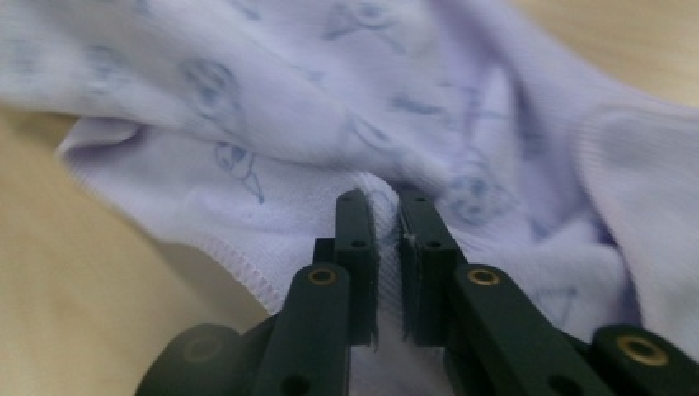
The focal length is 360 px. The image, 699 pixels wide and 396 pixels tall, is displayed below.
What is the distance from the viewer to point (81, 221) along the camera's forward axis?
0.16 meters

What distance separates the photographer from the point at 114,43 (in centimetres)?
15.0

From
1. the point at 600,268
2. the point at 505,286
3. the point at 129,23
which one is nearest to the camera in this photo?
the point at 505,286

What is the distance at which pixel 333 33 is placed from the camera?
170 mm

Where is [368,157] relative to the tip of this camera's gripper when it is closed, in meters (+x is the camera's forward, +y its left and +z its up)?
(0.023, 0.001, 0.022)

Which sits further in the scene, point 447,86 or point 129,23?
point 447,86

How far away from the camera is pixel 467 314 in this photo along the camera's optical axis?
0.07m

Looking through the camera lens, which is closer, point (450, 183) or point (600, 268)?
point (600, 268)

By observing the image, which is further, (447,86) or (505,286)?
(447,86)

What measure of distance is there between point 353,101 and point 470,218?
0.07 meters

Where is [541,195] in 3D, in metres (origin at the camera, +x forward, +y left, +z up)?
(0.152, -0.082, 0.001)

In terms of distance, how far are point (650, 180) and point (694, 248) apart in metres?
0.03

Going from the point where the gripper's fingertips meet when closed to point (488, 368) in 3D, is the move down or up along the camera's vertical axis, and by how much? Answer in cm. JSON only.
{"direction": "down", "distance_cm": 2.2}

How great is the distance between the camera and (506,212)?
0.14 meters

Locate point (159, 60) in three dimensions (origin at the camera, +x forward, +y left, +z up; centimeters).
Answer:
(14.4, 7.7, 5.6)

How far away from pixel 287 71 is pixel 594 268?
131 millimetres

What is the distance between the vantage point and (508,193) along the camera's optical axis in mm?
145

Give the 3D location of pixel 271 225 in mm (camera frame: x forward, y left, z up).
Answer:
(129, 28, -10)

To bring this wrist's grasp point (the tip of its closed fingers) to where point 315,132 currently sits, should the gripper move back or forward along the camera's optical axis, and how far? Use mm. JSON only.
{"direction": "forward", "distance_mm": 21}

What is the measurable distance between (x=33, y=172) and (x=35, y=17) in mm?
71

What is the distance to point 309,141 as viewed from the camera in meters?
0.13

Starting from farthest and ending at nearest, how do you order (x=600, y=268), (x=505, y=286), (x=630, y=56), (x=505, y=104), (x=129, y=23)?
1. (x=630, y=56)
2. (x=505, y=104)
3. (x=129, y=23)
4. (x=600, y=268)
5. (x=505, y=286)

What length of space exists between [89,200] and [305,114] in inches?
4.39

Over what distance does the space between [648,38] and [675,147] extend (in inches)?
3.74

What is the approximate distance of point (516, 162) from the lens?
159 mm

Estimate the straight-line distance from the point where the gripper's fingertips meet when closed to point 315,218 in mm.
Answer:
26

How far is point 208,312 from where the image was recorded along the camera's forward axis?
5.29 inches
